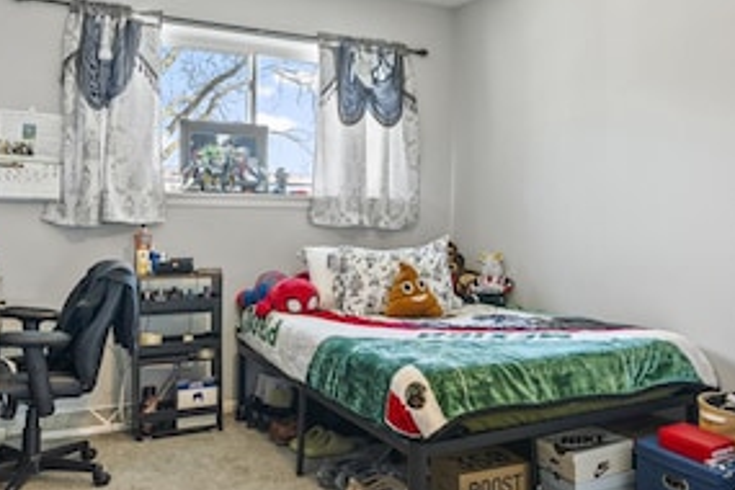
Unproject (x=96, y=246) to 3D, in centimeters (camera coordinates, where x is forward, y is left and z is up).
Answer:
(403, 142, -1)

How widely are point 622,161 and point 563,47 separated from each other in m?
0.80

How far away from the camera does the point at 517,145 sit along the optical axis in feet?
14.4

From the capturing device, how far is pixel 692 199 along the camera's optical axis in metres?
3.22

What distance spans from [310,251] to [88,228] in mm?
1166

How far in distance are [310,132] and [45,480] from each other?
2392 millimetres

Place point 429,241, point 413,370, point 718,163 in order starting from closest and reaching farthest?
1. point 413,370
2. point 718,163
3. point 429,241

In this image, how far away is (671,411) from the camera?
3.20 m

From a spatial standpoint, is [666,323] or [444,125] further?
[444,125]

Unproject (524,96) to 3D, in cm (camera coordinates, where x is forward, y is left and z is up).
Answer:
(432, -95, 88)

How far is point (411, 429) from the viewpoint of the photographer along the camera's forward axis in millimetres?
2474

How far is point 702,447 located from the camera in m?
2.56

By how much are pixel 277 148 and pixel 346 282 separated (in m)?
1.07

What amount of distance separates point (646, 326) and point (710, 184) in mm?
756

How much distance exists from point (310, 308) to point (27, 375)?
1.36 m

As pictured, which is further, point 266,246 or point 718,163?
point 266,246

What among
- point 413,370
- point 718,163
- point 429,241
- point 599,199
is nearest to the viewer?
point 413,370

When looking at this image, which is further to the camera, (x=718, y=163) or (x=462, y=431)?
(x=718, y=163)

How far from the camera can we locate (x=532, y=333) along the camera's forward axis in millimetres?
3219

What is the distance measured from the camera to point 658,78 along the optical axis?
11.1 ft

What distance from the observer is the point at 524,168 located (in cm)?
433

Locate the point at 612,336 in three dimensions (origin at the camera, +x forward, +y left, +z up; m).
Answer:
(3.06, -1.05, -0.39)

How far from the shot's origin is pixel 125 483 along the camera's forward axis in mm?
3213
